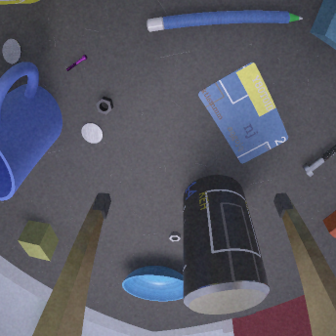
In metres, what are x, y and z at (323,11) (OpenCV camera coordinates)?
(0.120, -0.120, 0.119)

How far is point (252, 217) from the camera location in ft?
0.879

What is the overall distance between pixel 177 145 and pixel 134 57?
8.7cm

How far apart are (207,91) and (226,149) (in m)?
0.061

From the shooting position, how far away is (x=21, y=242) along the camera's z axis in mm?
274

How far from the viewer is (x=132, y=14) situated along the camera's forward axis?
0.472ft

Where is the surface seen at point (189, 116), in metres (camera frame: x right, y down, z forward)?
(0.019, -0.044, 0.193)

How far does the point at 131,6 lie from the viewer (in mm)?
140

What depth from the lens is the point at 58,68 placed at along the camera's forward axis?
0.171 m

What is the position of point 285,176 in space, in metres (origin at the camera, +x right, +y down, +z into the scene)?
(0.127, 0.011, 0.228)

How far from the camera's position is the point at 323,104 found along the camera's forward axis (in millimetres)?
175

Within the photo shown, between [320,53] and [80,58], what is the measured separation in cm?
20.3

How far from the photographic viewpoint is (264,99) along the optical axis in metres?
0.178

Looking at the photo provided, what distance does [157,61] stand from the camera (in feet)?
0.544

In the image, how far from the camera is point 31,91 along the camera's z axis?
0.524 ft
